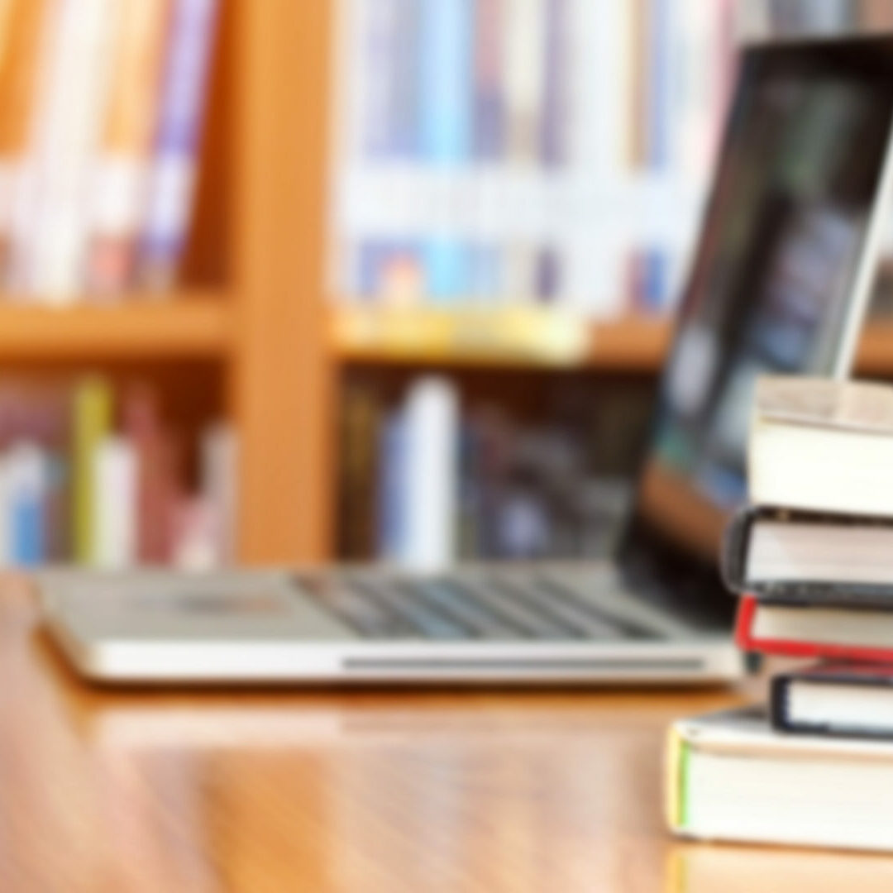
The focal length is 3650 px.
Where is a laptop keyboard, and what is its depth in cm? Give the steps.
Position in the image: (466, 607)
Opposite edges: (303, 591), (654, 632)
Apparent span = √((654 - 303)² + (632 - 591)²) = 353 px
Actual span ≈ 12.5 cm
Distance from the camera = focal length · actual span / apparent span = 3650 · 12.5 / 353 = 129.2 cm
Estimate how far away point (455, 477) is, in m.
1.931
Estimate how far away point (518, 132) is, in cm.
189.8
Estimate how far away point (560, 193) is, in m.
1.892
